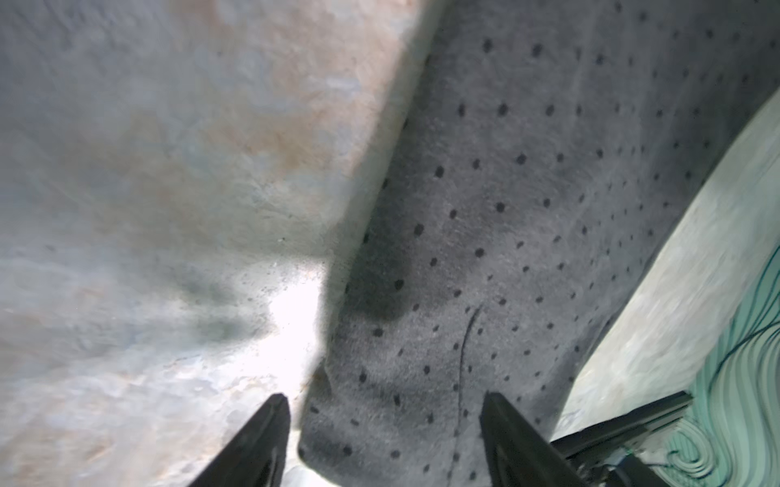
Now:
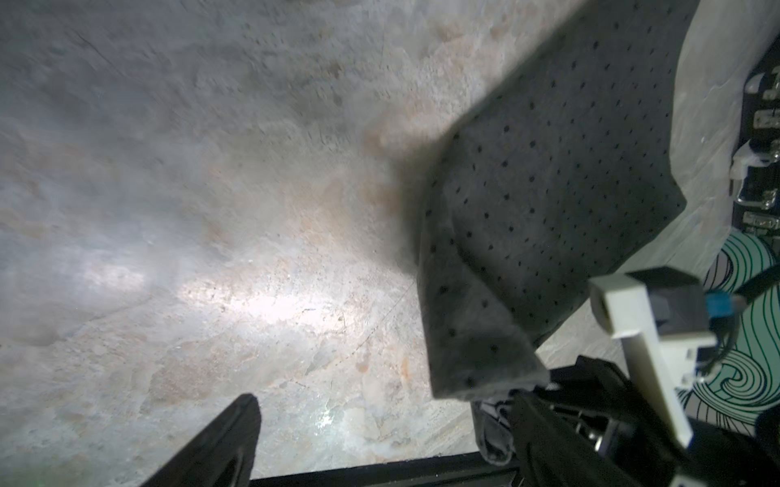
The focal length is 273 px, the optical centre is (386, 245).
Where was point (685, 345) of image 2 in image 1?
moved
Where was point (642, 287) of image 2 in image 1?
moved
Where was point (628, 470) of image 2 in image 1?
moved
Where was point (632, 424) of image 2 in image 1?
moved
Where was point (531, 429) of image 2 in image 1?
on the gripper
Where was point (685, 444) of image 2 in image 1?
moved
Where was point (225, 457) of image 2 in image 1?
on the gripper
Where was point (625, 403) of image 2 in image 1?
moved
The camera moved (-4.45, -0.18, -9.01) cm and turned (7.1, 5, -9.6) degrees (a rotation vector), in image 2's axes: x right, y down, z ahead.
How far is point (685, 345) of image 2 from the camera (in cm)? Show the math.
In image 1: it moved, so can't triangulate
Depth by eye ≈ 15.5 cm
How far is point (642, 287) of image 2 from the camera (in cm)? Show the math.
In image 1: it moved, so can't triangulate
Depth by eye ≈ 16.1 cm
